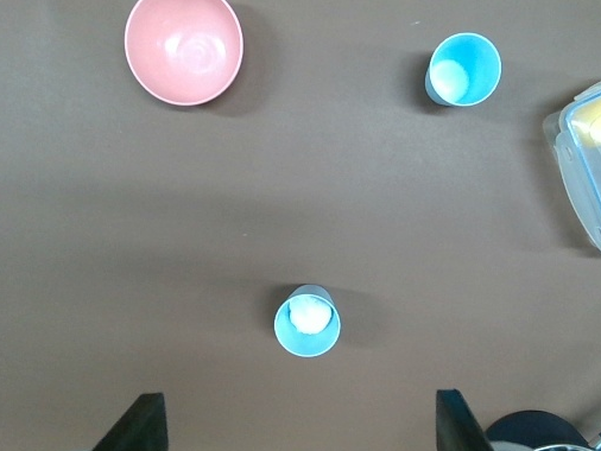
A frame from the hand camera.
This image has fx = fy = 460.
Tell me the distance between the point at (206, 78) and the pale blue cup at pixel (307, 319). about 32.2 cm
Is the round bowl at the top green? No, it's pink.
Estimate the camera's range to the point at (206, 78). about 56.6 cm
The pale blue cup at pixel (307, 319) is how far from the camera? about 58.3 cm
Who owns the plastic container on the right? I can't tell from the photo who owns it.
Is it the point at (0, 379) or the sky-blue cup at pixel (463, 68) that's closer to the camera? the sky-blue cup at pixel (463, 68)
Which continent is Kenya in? Kenya is in Africa.
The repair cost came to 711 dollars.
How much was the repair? The repair cost 711 dollars.
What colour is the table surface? Greyish brown.
